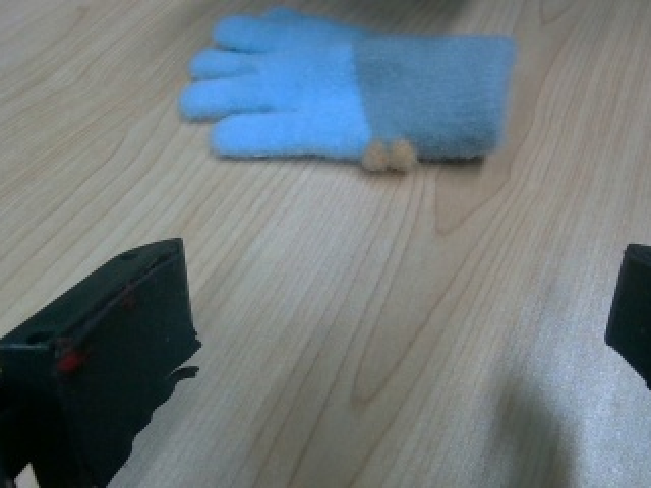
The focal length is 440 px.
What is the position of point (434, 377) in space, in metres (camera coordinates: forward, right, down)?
(0.115, 0.029, 0.035)

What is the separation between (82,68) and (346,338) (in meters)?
0.183

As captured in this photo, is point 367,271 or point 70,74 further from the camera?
point 70,74

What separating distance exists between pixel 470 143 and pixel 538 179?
0.027m

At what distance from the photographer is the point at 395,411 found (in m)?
0.112

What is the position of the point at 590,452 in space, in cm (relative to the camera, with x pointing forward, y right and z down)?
(10.0, 6.4, 5.0)

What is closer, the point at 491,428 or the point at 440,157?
the point at 491,428

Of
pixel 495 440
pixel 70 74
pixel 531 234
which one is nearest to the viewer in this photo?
pixel 495 440

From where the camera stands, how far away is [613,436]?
10.2cm

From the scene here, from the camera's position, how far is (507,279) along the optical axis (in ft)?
0.419

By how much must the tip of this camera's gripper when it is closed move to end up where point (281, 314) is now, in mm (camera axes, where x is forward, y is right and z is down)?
(18, -31, 13)

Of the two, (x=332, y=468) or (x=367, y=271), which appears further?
(x=367, y=271)

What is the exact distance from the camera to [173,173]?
6.58 inches

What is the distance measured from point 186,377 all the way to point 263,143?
84mm

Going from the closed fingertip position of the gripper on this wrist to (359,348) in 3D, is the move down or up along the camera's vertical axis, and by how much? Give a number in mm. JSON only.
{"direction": "down", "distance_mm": 21}

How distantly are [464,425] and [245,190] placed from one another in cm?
10.4

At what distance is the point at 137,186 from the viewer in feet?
0.546

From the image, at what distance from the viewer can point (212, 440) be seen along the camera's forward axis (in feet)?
0.373

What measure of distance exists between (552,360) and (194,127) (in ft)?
0.501

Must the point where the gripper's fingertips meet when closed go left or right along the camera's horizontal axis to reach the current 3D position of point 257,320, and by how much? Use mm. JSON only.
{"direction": "left", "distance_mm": 38}

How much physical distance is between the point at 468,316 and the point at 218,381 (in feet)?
0.235

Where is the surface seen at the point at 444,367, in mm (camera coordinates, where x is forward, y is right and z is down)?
(116, 32, 33)

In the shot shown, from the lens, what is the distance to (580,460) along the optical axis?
0.328ft

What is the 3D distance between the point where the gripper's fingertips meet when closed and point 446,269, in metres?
0.027

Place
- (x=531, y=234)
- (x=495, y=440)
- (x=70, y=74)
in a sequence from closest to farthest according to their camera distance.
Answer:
(x=495, y=440), (x=531, y=234), (x=70, y=74)

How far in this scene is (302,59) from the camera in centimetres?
17.4

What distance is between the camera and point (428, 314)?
125 millimetres
